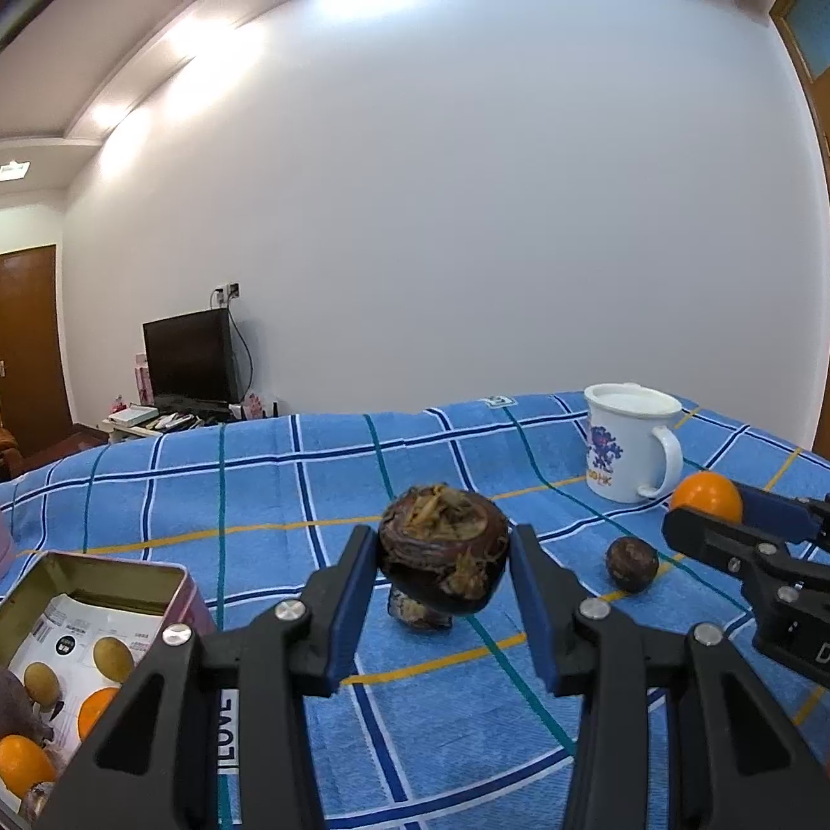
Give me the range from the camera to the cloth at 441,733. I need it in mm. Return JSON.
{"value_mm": 142}

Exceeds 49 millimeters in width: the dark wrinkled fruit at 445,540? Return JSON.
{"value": false}

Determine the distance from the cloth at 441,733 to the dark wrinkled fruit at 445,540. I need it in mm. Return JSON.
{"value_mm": 111}

